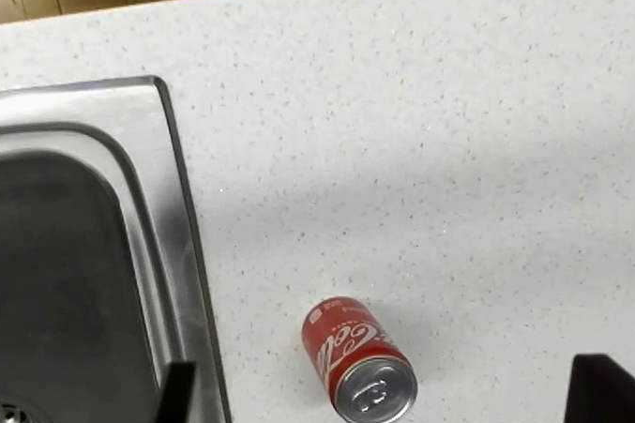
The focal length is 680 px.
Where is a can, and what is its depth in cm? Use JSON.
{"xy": [363, 367], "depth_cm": 42.7}
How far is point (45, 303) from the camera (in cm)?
62.3
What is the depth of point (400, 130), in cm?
47.9
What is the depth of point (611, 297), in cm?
55.0
